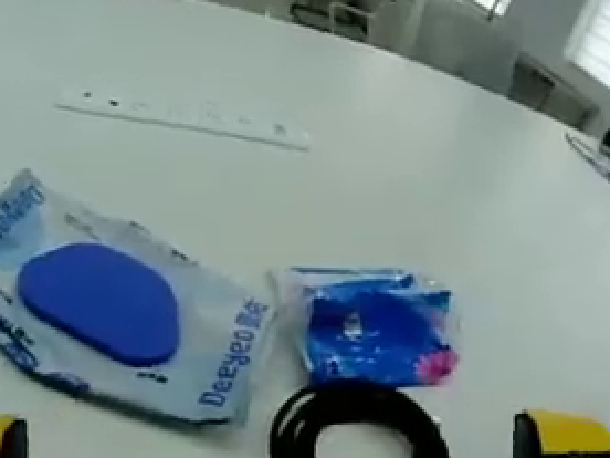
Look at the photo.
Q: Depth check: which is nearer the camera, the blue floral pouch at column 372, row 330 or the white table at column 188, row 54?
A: the blue floral pouch
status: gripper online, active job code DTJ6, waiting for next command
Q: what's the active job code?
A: the active job code is DTJ6.
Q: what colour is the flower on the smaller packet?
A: bright pink
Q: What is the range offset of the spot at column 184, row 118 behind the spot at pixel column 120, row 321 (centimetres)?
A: 23.6 centimeters
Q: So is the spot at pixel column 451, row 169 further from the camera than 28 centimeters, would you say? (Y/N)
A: Y
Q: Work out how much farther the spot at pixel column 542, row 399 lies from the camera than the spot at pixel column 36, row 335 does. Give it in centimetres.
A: 12.3 centimeters
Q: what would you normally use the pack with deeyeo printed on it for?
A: it looks like a pack of wet wipes, so it's for wiping hands or surfaces clean.
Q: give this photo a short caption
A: two soft packs and a black coil on a white table
